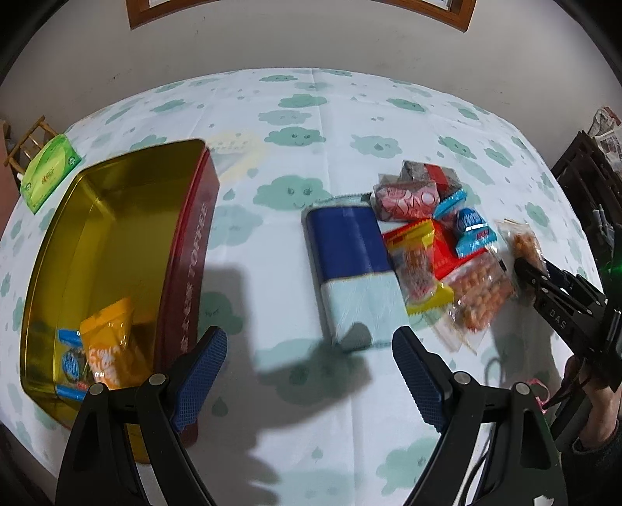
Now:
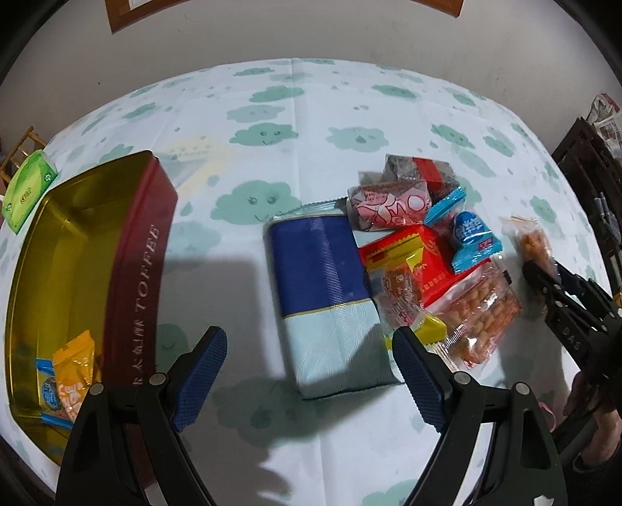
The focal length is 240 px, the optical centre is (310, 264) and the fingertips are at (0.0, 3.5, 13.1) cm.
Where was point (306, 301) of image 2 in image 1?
[342, 270]
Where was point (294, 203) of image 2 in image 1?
[326, 195]
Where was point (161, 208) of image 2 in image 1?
[209, 191]
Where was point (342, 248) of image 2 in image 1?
[369, 231]
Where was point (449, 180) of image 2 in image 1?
[453, 182]
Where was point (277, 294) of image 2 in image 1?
[317, 265]
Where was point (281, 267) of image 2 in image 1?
[321, 243]
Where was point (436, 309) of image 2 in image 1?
[444, 283]
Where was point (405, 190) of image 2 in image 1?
[419, 188]
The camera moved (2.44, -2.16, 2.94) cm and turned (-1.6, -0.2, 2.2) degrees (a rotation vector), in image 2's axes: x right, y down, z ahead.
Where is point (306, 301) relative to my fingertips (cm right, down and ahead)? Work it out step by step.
In image 1: (342, 270)
Lens distortion: small
Corrected for the turn = (342, 270) rotated by (1.6, 0.2, -2.2) degrees = (343, 262)
Shift in y = 262 - 301 = -39 px
Pixels from centre = 262 - 264 = -2 px
Depth = (focal length · move down - pixels from centre · move ahead) / shift = (240 · (-2.16) - (-2) · 2.94) / (-39) = (-518.4 - (-5.88)) / (-39) = -512.52 / (-39) = 13.1 cm
Right of the camera = (x - centre x) · depth / focal length = (306 - 310) · 13.1 / 240 = -0.2 cm
Down from the camera = (y - centre y) · depth / focal length = (301 - 264) · 13.1 / 240 = 2.0 cm
From the fingertips = (right, down, depth) - fingertips = (-0.2, 2.0, 13.1) - (0.0, 3.5, 13.1) = (-0.2, -1.5, 0.0) cm
Between the fingers? maybe
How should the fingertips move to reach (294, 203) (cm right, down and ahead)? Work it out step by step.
In image 1: (326, 195)
Lens distortion: small
Corrected for the turn = (326, 195) rotated by (1.6, 0.2, -2.2) degrees = (324, 187)
Shift in x = 324 - 294 = 30 px
Pixels from centre = 324 - 310 = 14 px
Depth = (focal length · move right - pixels from centre · move ahead) / shift = (240 · 2.44 - 14 · 2.94) / 30 = (585.6 - 41.16) / 30 = 544.44 / 30 = 18.1 cm
Right of the camera = (x - centre x) · depth / focal length = (294 - 310) · 18.1 / 240 = -1.2 cm
Down from the camera = (y - centre y) · depth / focal length = (203 - 264) · 18.1 / 240 = -4.6 cm
From the fingertips = (right, down, depth) - fingertips = (-1.2, -4.6, 18.1) - (0.0, 3.5, 13.1) = (-1.2, -8.1, 5.0) cm
Between the fingers? no
